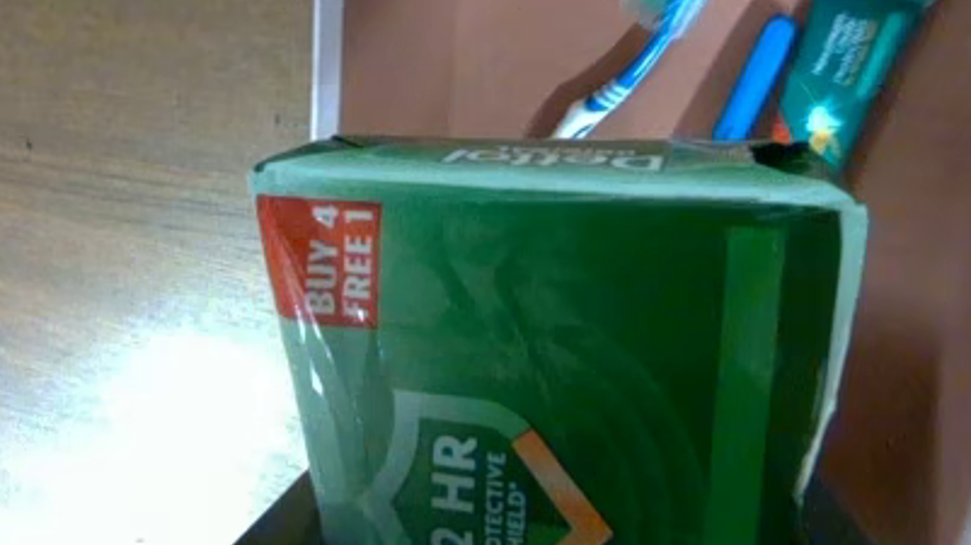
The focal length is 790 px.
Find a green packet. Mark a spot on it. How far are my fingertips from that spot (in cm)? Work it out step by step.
Where the fingertips would meet: pixel (509, 497), depth ≈ 9.5 cm
Green packet: pixel (562, 303), depth ≈ 6.6 cm
Forward = object depth - fingertip depth = 6.6 - 9.5 = -2.9 cm
Right of the fingertips ≈ 0.5 cm
Down from the fingertips ≈ -2.7 cm
Distance = √(forward² + right² + down²) = √((-2.9)² + 0.5² + (-2.7)²) = 4.0 cm
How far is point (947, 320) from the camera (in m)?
0.263
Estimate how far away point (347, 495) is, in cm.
7.3
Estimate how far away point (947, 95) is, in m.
0.249
